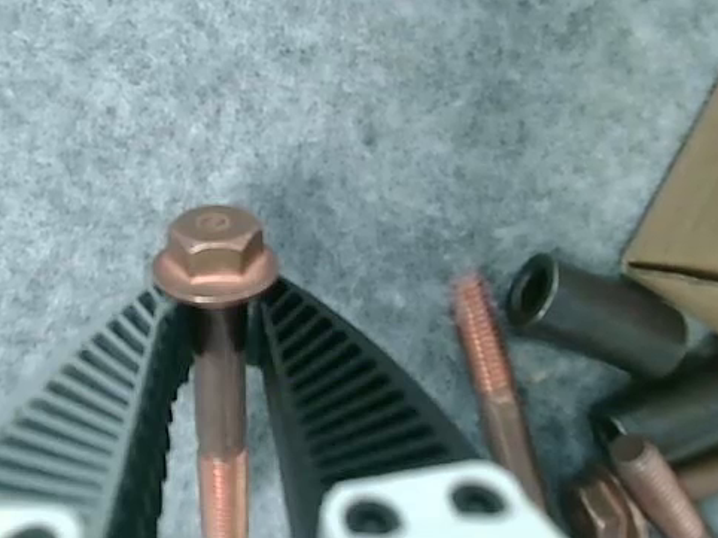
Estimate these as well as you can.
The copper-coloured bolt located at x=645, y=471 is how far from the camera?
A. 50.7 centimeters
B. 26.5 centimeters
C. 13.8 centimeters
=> C. 13.8 centimeters
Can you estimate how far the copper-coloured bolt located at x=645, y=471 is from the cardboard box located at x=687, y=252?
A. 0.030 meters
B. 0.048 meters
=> B. 0.048 meters
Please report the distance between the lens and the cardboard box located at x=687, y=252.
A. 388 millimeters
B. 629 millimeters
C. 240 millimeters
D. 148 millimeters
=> D. 148 millimeters
